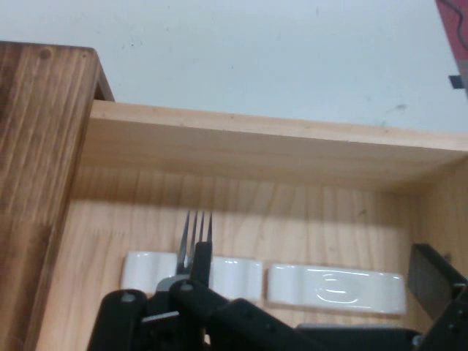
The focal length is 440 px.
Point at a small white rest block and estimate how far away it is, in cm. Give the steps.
Pixel: (319, 287)
Endpoints: (268, 283), (405, 294)
Size in pixels = √((405 − 268)² + (294 − 283)²) = 137 px
Actual size ≈ 11.2 cm
Depth = focal length × actual size / size in pixels = 440 × 11.2 / 137 = 36.0 cm
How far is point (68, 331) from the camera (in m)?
0.353
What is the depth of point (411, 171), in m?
0.364
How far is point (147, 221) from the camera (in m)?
0.391
